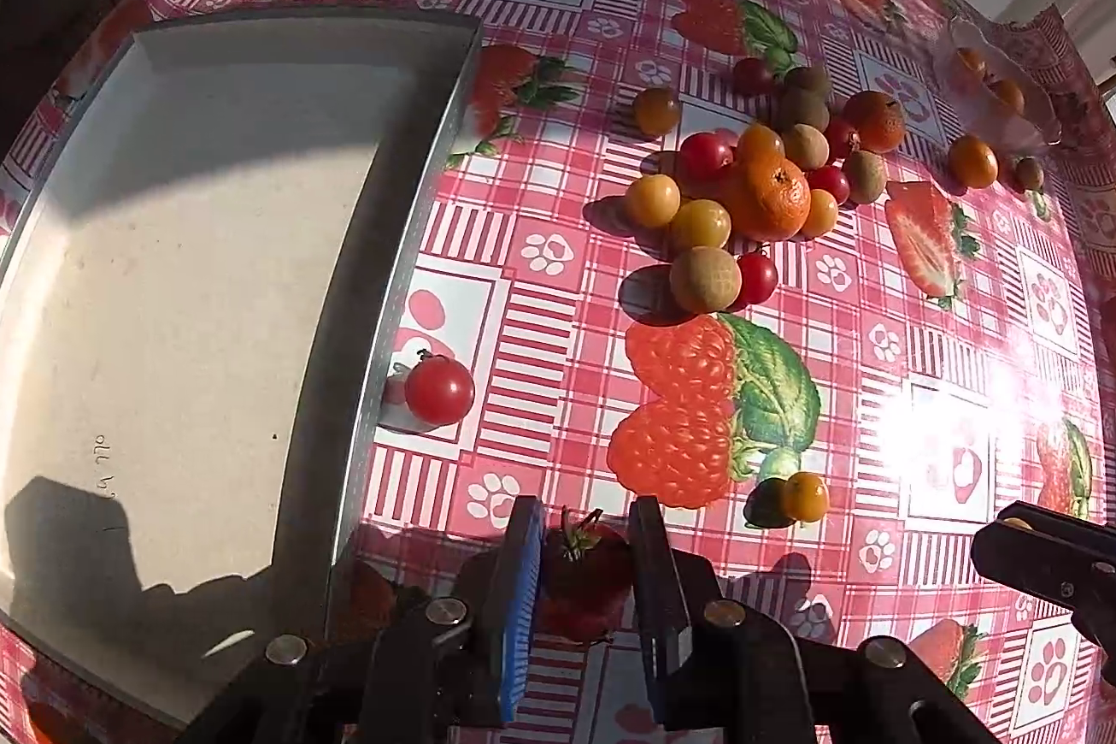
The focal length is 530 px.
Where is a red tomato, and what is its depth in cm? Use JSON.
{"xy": [437, 388], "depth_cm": 16.6}
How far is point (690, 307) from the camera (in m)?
0.197
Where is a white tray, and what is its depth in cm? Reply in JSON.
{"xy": [186, 342], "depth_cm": 16.7}
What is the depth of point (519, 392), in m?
0.189
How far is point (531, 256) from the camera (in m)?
0.203
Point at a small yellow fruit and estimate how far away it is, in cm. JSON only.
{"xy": [651, 199], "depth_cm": 20.0}
